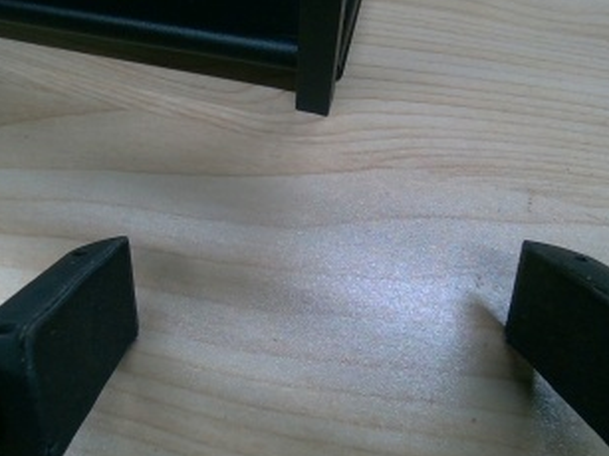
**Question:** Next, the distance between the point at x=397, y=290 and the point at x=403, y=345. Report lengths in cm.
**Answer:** Approx. 1.5 cm.

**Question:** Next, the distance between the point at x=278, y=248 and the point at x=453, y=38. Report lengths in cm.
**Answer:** Approx. 10.3 cm.

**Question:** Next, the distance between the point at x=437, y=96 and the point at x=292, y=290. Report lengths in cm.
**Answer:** Approx. 8.4 cm.

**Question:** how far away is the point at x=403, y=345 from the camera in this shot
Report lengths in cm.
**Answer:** Approx. 12.0 cm.

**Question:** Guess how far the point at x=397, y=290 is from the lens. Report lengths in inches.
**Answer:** Approx. 4.9 in.

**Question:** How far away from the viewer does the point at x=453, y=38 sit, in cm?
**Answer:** Approx. 16.0 cm.

